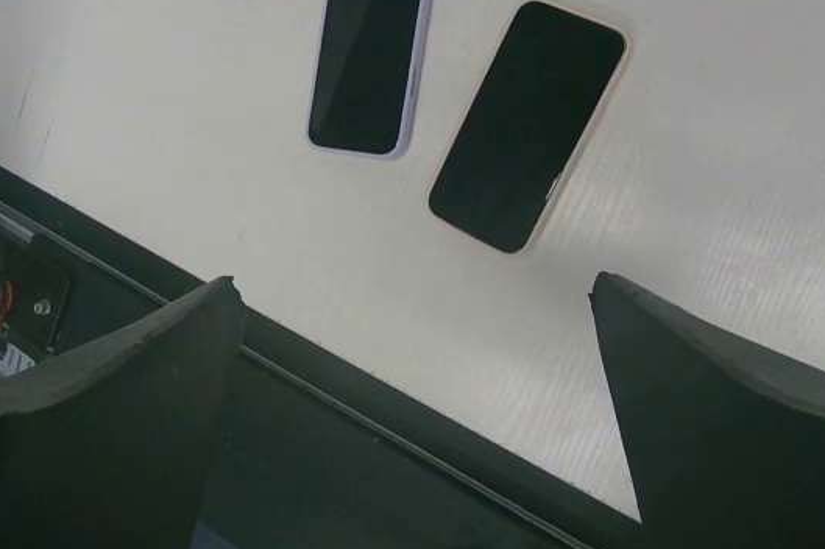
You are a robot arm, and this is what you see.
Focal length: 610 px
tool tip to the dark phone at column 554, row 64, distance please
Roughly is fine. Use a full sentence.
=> The dark phone at column 554, row 64 lies roughly 10 inches from the fingertips.
